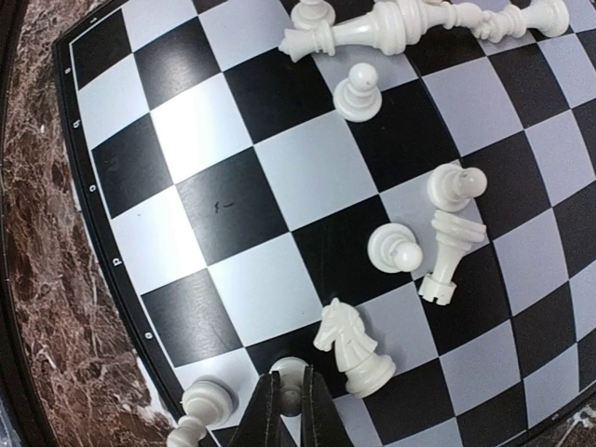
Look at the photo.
1. From the wrist cam's point of view, where is the small cream pawn @ (x=309, y=13) relative to the gripper's aim, horizontally and vertically? Round it. Use a full sentence.
In the wrist camera view, aligning the jaws with the small cream pawn @ (x=309, y=13) takes a move of 0 inches right and 4 inches up.
